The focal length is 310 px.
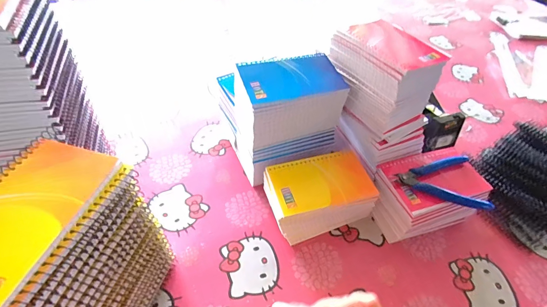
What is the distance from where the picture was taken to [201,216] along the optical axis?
0.463 meters

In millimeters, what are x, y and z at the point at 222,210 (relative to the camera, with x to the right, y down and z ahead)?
(-77, 85, 473)

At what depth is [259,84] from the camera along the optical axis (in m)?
0.391

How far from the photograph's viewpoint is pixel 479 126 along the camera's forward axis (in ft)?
2.063

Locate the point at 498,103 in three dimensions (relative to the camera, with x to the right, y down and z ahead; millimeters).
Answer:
(495, -111, 688)

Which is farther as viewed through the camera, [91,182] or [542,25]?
[542,25]

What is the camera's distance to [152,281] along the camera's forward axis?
356 millimetres

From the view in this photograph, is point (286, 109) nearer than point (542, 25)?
Yes

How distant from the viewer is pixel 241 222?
461 mm

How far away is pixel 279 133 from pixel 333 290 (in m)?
0.216

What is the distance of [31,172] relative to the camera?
253 millimetres

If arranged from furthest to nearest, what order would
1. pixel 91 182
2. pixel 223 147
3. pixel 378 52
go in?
pixel 223 147 → pixel 378 52 → pixel 91 182

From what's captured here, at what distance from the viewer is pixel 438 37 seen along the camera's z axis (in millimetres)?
885

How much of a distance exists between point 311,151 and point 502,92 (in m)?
0.560

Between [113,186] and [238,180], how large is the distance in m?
0.264

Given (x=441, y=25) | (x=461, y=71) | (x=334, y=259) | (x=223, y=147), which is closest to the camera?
(x=334, y=259)

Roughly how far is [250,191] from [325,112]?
0.172 m

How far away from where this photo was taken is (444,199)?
0.407 meters

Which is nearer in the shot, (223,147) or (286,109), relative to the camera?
(286,109)

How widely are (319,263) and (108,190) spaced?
0.930 feet

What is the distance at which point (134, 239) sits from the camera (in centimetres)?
30.2

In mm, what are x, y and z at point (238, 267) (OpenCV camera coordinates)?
(-46, 151, 413)

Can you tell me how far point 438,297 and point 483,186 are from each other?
0.529ft
